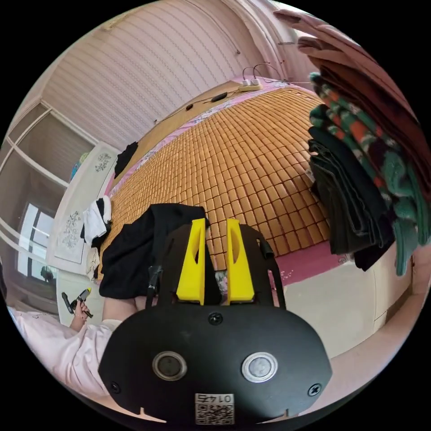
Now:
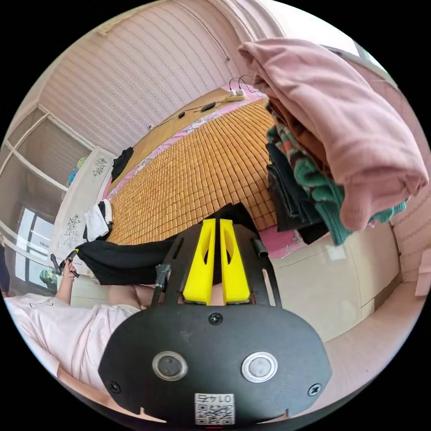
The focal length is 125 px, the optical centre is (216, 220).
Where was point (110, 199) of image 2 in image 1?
[111, 195]
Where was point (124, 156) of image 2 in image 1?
[128, 150]
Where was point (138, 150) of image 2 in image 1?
[143, 144]
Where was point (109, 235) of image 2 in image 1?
[108, 235]
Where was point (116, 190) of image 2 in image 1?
[118, 186]
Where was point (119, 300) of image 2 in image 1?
[117, 313]
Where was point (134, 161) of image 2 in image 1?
[138, 156]
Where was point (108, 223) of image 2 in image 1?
[107, 223]
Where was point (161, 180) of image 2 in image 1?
[165, 175]
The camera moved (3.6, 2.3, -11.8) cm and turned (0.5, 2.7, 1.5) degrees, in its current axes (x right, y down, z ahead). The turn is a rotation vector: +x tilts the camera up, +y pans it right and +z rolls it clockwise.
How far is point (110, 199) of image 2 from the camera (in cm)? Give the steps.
Same point in image 1: (111, 195)
Lens distortion: too large to triangulate
Estimated depth ≈ 110.1 cm
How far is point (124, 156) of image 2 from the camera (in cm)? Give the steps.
Same point in image 1: (128, 150)
Lens distortion: too large to triangulate
Estimated depth ≈ 135.2 cm
